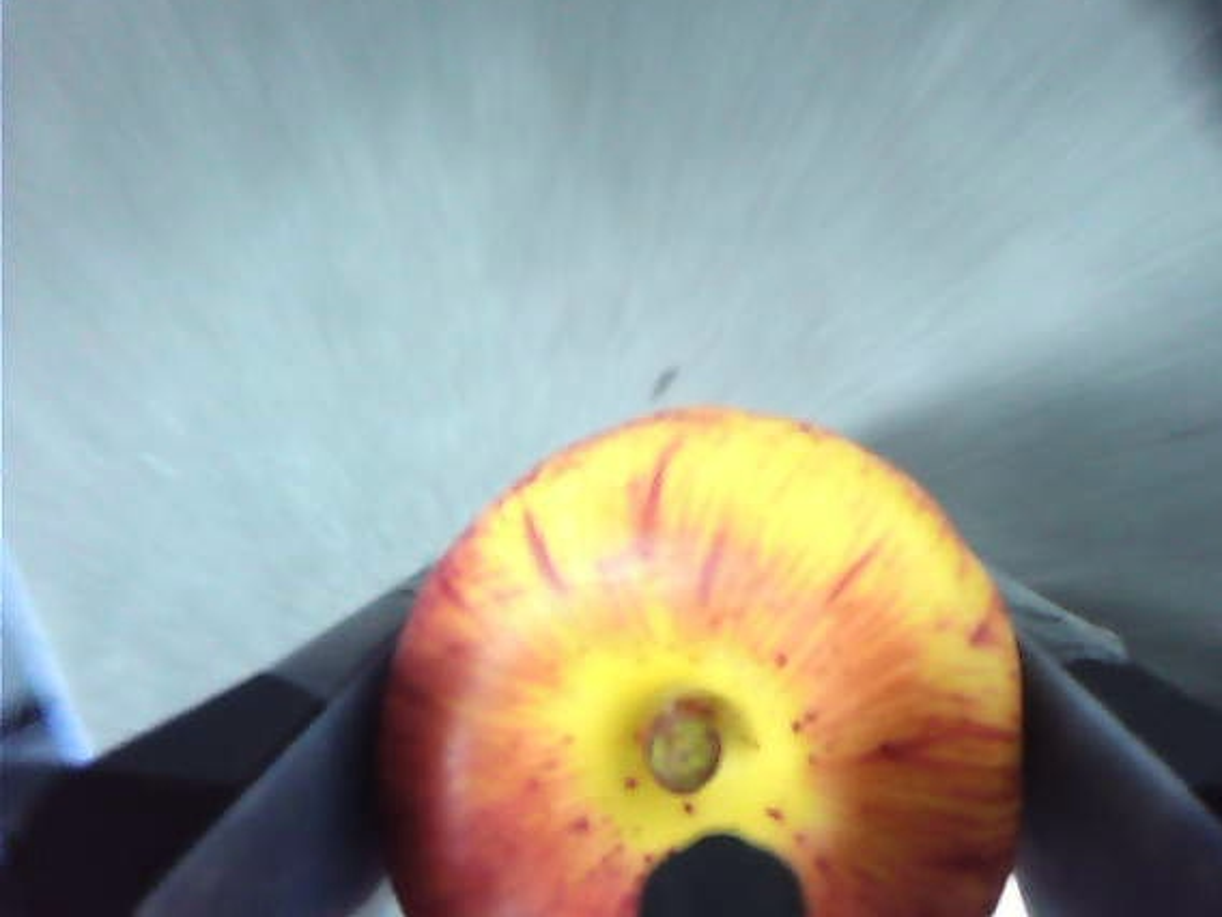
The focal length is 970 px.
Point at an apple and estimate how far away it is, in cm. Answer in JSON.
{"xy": [698, 668], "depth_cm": 8.5}
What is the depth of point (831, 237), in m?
0.220
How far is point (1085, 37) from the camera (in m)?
0.221
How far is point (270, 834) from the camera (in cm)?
8.0
